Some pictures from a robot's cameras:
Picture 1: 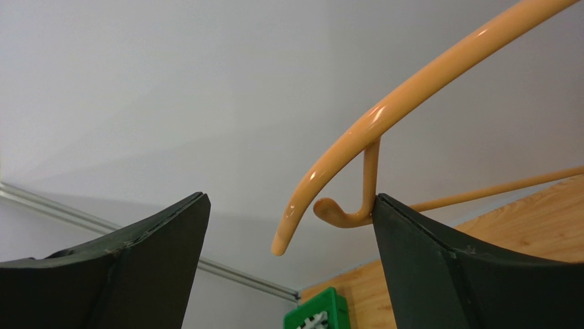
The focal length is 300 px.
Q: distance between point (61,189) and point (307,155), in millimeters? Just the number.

660

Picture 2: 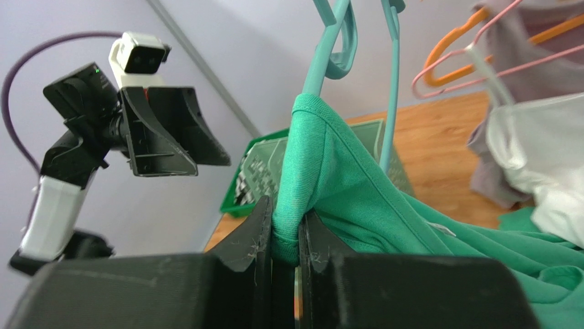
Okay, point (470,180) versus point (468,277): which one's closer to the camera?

point (468,277)

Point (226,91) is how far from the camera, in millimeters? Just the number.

1225

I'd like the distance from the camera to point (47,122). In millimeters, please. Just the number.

750

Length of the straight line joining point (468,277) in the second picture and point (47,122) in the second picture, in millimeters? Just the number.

970

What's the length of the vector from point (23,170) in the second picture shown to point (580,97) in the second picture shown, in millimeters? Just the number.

1039

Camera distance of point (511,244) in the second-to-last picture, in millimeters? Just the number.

569

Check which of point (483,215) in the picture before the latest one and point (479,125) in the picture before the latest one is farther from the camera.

point (483,215) in the picture before the latest one

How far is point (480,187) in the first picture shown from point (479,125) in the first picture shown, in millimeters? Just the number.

168

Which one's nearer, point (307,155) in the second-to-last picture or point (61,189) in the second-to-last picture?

point (307,155) in the second-to-last picture

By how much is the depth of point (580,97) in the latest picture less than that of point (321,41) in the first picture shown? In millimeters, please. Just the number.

105

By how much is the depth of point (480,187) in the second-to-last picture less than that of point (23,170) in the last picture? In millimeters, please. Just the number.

108

